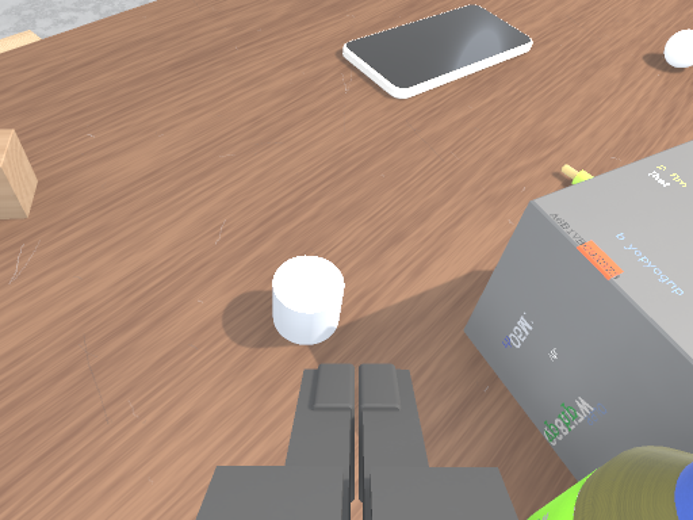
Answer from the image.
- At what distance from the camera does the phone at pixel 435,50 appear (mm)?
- 406mm
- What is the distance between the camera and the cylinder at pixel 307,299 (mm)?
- 231mm
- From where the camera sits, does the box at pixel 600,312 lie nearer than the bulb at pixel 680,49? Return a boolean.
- true
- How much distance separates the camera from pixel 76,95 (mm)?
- 343mm
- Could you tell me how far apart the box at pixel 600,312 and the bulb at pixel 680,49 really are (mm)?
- 355mm
